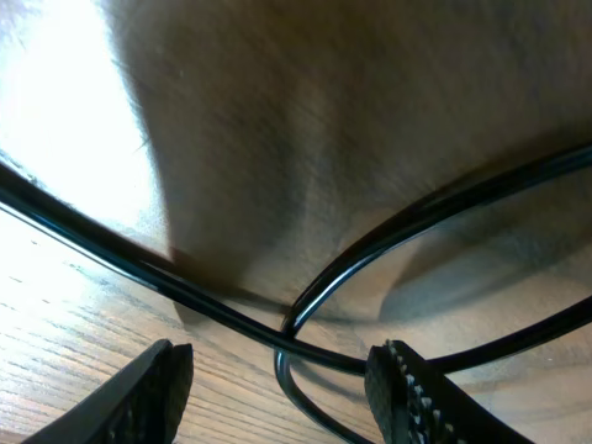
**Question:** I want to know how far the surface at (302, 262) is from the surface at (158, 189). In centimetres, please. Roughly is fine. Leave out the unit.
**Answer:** 3

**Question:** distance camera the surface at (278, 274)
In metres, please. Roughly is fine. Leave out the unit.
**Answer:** 0.09

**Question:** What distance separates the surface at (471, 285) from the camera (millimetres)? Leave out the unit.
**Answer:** 99

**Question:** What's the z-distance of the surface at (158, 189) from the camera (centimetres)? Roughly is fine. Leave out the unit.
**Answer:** 7

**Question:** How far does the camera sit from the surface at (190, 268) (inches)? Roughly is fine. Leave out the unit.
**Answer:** 3

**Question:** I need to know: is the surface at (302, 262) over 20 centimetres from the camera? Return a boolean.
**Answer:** false

